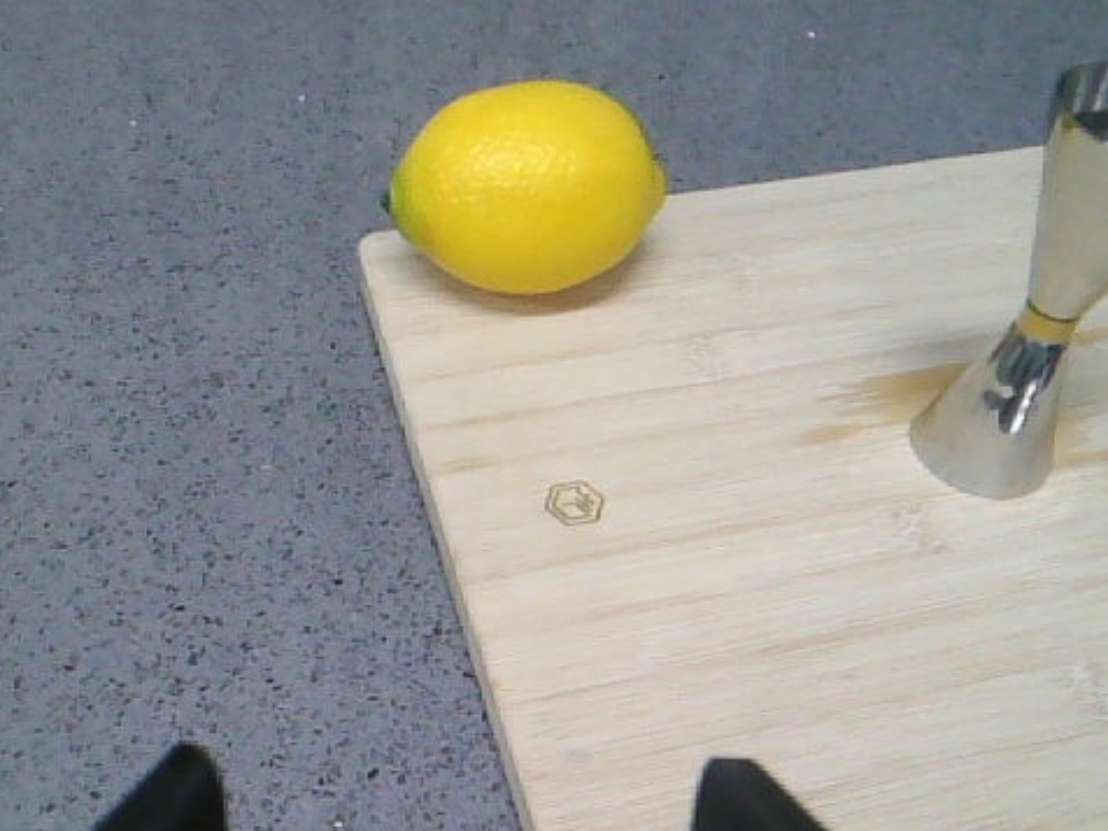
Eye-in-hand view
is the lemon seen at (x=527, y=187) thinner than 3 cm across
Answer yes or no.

no

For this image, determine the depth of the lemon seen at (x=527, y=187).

about 34.7 cm

